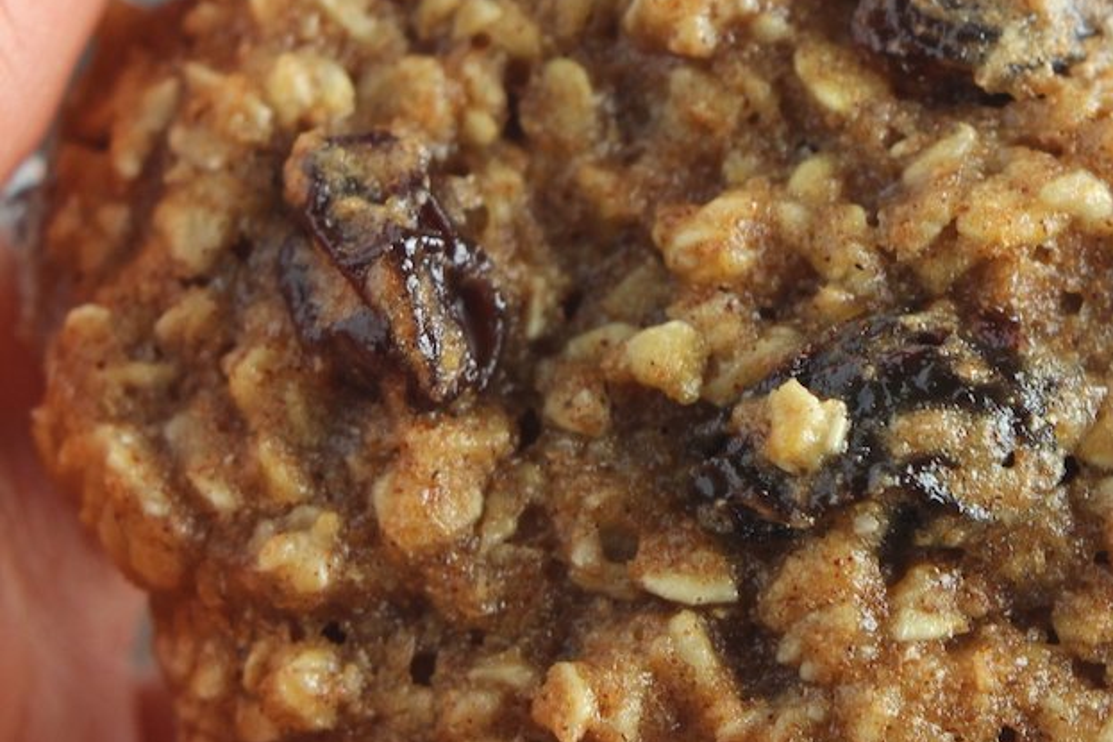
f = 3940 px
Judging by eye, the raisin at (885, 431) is 20.0 centimeters from the camera.
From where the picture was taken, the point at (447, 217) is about 20.8 centimeters away.
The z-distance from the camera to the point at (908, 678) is 20.1 centimeters.
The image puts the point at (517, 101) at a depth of 21.3 centimeters.
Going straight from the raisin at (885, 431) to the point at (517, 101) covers 2.9 centimeters.
